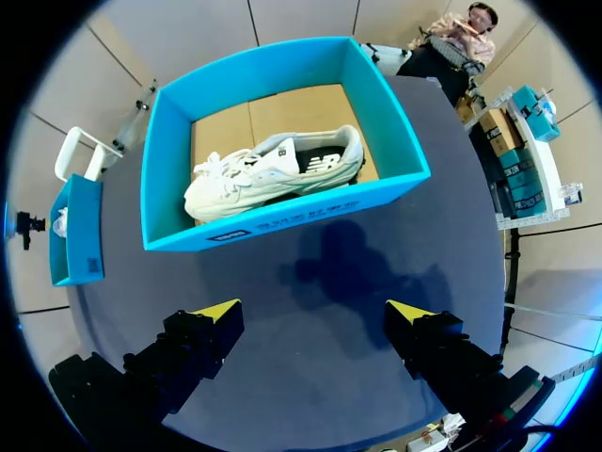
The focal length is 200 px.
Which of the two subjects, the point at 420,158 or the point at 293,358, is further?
the point at 293,358

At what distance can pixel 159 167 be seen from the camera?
0.232 m

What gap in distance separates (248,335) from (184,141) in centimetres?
40.7

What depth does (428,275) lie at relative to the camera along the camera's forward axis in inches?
12.95

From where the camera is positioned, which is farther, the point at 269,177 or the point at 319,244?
the point at 319,244

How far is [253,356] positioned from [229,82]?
1.726 ft

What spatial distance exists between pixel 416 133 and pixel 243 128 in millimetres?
368

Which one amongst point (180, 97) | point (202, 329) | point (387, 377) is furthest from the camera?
point (387, 377)

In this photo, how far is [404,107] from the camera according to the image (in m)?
0.361

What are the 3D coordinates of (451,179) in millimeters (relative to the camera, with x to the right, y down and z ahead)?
(298, -114, 347)

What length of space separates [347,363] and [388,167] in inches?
14.17

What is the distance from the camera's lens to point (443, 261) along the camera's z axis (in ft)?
1.089

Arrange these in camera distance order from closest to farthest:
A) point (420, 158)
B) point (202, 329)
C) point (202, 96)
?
point (202, 329), point (420, 158), point (202, 96)

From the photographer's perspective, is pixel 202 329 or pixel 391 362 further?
pixel 391 362

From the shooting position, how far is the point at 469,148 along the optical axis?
0.359m

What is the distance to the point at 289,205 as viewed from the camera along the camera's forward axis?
0.636 feet

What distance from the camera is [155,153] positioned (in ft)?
0.726

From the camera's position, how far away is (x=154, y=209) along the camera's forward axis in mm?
214

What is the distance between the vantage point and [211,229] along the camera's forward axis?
0.190 meters

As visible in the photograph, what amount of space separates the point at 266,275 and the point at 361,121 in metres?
0.333

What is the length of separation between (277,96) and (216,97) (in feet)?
0.427

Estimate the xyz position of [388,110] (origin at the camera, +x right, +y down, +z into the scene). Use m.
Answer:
(0.106, -0.172, 0.230)

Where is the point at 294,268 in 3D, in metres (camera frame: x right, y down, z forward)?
(-0.033, 0.062, 0.327)
